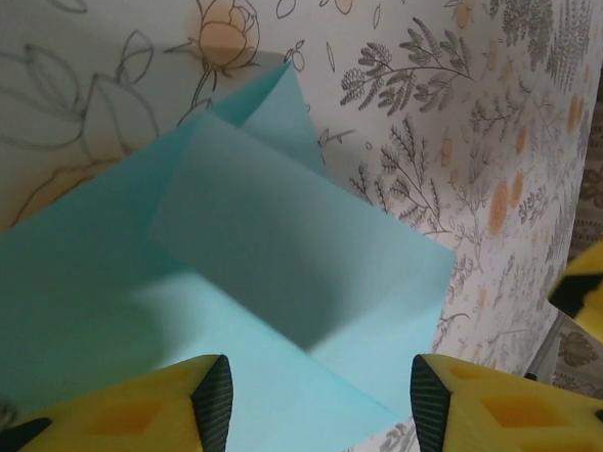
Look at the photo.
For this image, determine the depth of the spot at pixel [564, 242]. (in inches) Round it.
20 in
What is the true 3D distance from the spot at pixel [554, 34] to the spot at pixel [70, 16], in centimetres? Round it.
35 cm
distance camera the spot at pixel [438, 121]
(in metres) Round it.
0.18 m
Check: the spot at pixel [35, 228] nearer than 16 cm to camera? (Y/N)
Y
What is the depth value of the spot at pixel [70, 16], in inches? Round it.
3 in
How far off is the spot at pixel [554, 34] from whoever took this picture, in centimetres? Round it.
30 cm
